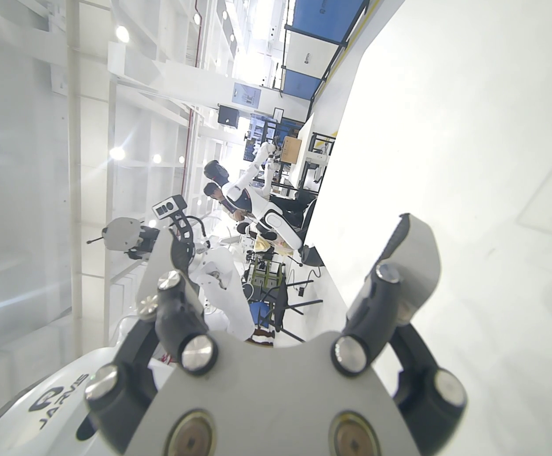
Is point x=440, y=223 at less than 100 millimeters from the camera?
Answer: No
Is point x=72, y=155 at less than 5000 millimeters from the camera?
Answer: Yes
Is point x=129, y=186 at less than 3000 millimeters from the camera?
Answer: No
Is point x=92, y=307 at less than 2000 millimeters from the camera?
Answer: No
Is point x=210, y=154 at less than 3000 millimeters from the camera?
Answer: No
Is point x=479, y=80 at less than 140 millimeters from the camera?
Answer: No
